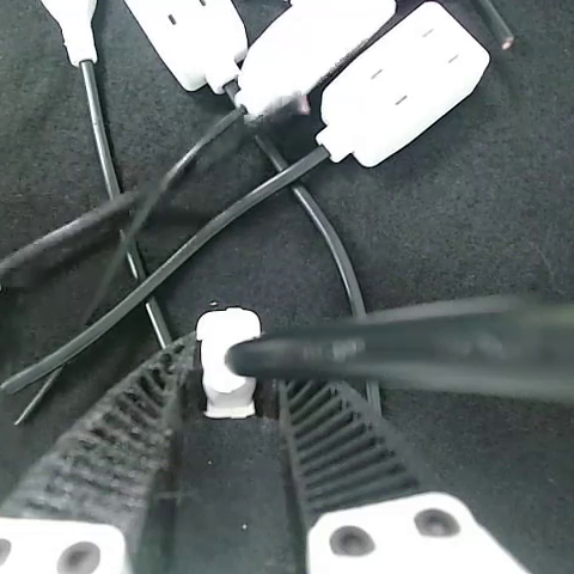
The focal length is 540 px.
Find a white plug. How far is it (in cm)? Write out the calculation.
Location: (428, 65)
Endpoints: (325, 147), (466, 32)
Size in pixels = √((466 - 325)² + (147 - 32)²) = 182 px
Physical size ≈ 5.6 cm
Distance = focal length × physical size / size in pixels = 540 × 5.6 / 182 = 16.6 cm
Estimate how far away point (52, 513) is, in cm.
8.2
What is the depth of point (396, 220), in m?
0.184
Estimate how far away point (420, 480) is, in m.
0.086
